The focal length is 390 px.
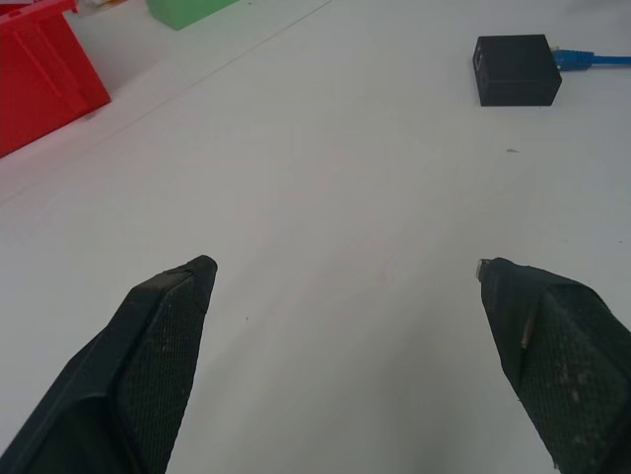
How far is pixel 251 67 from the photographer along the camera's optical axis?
0.319 meters

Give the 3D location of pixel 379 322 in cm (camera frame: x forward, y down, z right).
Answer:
(16.6, 3.6, 2.7)

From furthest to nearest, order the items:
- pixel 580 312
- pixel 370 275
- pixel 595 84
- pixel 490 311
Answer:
1. pixel 595 84
2. pixel 370 275
3. pixel 490 311
4. pixel 580 312

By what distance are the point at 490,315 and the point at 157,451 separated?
3.04 inches

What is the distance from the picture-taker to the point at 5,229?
24.9cm

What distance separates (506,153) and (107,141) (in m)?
0.275

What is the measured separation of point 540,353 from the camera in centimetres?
7.2

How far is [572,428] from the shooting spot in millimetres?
64

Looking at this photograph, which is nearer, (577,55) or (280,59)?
(577,55)

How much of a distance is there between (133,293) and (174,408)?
23 mm

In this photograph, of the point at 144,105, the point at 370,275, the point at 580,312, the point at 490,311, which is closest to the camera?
the point at 580,312

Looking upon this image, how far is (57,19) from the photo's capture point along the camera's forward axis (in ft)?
0.861

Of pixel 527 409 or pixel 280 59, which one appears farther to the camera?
pixel 280 59

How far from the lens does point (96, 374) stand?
0.190 ft

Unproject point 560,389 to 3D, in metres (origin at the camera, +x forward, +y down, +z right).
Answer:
(0.067, 0.026, 0.043)

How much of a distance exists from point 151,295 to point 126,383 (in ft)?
0.060

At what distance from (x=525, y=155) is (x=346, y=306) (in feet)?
0.467

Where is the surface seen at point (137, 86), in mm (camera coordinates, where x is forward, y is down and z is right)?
(326, -129, -150)

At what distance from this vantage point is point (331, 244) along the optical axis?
203mm

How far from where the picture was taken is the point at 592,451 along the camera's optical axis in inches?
2.38

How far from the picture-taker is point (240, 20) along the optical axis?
36.8cm

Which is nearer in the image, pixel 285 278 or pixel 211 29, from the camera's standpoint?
pixel 285 278

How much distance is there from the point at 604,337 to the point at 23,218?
1.010 feet
